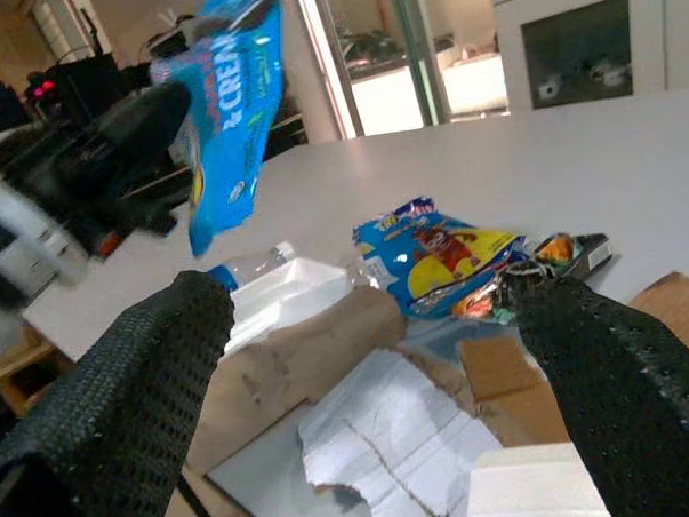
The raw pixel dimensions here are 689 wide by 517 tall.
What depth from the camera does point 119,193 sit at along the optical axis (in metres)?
0.21

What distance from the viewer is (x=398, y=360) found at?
0.27 m

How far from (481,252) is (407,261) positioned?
5.6 cm

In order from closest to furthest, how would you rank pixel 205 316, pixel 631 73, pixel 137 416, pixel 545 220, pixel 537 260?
pixel 137 416
pixel 205 316
pixel 537 260
pixel 545 220
pixel 631 73

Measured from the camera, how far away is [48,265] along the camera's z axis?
20.2 cm

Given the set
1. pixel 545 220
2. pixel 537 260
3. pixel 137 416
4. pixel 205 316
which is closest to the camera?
pixel 137 416

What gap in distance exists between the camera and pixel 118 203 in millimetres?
213

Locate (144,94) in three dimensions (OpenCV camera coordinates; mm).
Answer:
(-99, -81, 227)

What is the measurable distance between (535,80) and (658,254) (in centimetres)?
94.2

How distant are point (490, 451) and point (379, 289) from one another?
6.14 inches

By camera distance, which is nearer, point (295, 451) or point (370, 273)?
point (295, 451)

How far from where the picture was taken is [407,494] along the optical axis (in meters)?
0.20

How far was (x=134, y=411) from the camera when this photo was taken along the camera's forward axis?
62mm

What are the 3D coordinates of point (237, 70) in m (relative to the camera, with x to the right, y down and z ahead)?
(-0.060, -0.105, 0.255)

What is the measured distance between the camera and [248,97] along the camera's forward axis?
0.25m

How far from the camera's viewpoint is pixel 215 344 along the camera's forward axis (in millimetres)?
92

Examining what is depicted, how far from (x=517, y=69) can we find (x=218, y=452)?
1.10 m

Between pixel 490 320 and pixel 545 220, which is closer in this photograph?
pixel 490 320

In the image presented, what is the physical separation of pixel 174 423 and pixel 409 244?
308 millimetres

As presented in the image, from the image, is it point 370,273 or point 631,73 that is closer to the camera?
point 370,273

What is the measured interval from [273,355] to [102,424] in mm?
229

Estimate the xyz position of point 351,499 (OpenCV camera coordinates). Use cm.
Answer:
(0.3, 11.4, 21.9)

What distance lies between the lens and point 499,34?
1.07 metres
